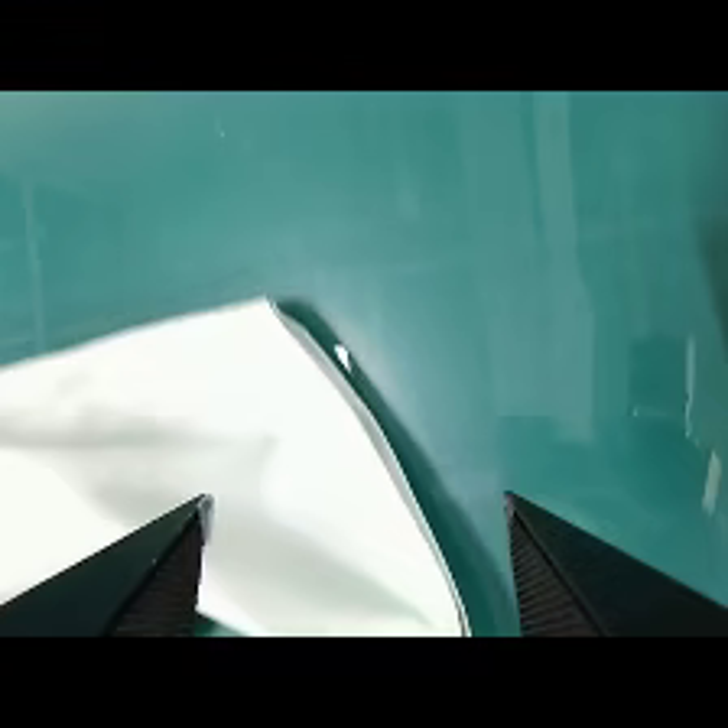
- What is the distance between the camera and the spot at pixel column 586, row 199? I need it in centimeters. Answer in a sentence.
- The depth of the spot at pixel column 586, row 199 is 28.5 cm.
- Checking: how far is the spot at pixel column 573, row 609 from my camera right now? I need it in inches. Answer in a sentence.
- The distance between the lens and the spot at pixel column 573, row 609 is 5.0 in.
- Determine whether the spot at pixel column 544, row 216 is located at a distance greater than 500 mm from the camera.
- nope
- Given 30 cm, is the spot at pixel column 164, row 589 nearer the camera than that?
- yep
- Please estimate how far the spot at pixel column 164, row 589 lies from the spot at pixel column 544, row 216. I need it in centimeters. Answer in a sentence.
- Measured in 3D, the distance from the spot at pixel column 164, row 589 to the spot at pixel column 544, row 216 is 22.0 cm.
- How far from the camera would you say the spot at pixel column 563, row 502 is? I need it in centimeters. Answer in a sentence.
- The estimated depth of the spot at pixel column 563, row 502 from the camera is 29.6 cm.
